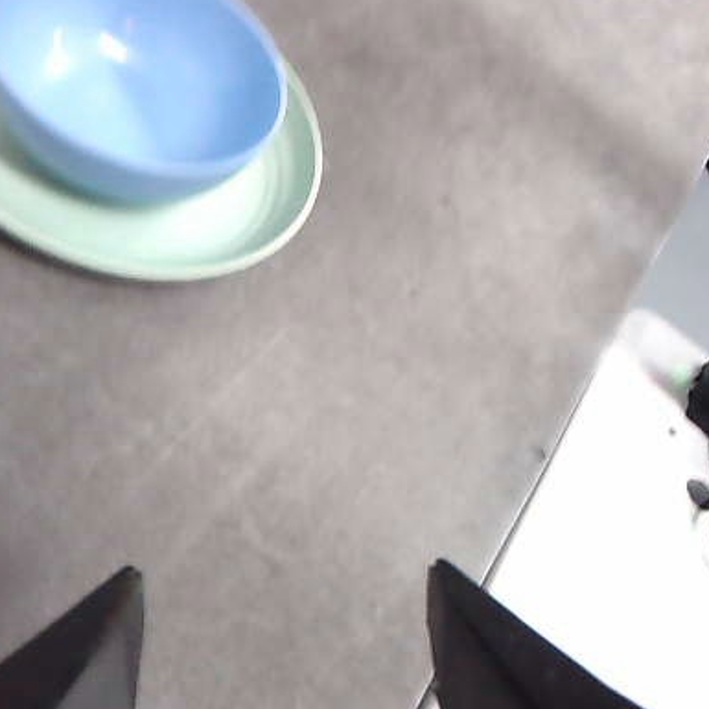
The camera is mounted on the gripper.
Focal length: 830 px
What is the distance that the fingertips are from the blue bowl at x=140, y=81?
14.3 inches
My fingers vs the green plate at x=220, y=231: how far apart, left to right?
1.3 inches to the left
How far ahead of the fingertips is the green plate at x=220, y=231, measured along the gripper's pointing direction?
11.9 inches
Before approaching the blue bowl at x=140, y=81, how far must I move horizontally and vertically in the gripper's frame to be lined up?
3.0 inches to the left; 2.7 inches up
